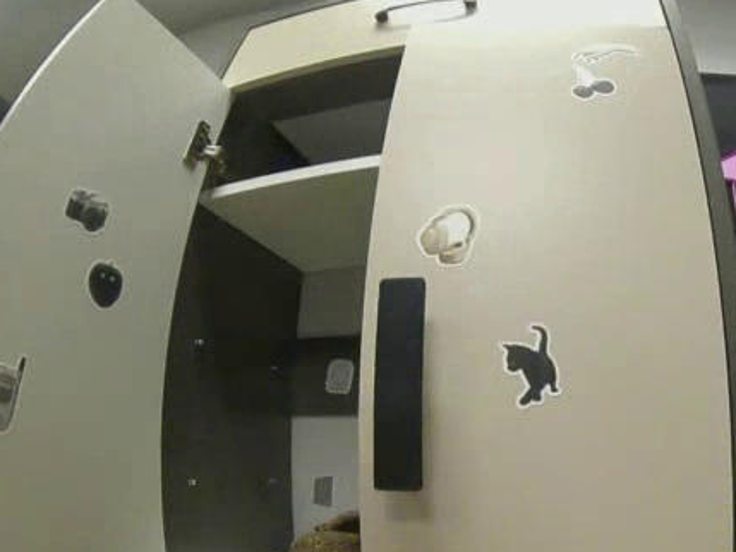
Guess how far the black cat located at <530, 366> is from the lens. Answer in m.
The depth of the black cat located at <530, 366> is 0.345m.

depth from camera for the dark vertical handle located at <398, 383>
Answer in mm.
The dark vertical handle located at <398, 383> has a depth from the camera of 348mm.

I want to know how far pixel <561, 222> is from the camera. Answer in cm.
The z-distance from the camera to pixel <561, 222> is 38.5cm.

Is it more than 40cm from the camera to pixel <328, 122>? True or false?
True.

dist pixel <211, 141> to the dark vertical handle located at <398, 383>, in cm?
Pixel <211, 141> and the dark vertical handle located at <398, 383> sit about 42.2cm from each other.

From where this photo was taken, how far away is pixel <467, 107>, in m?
Pixel <467, 107> has a depth from the camera of 0.469m.

